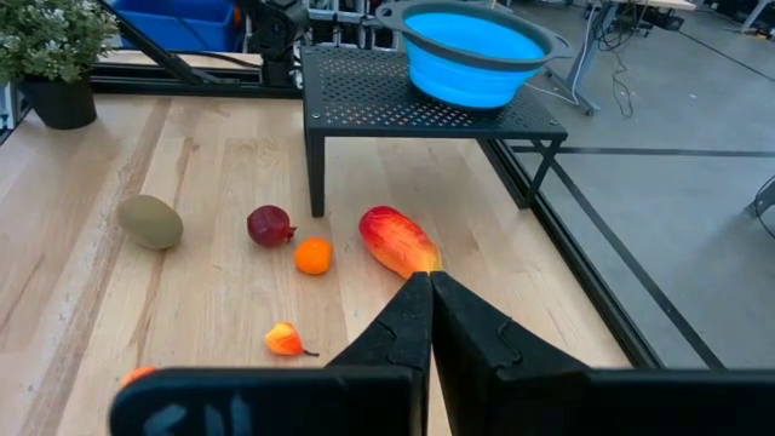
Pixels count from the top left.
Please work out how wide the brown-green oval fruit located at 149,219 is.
About 2.7 inches
